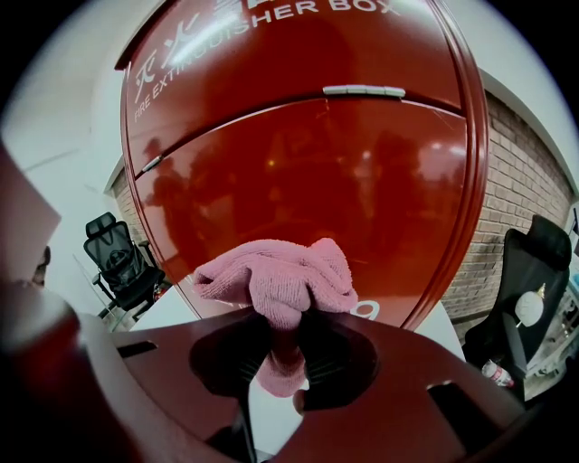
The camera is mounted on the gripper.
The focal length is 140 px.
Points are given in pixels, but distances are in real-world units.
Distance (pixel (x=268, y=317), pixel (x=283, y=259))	3.8 cm
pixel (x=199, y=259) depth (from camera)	11.8 cm
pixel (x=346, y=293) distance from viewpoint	8.1 cm
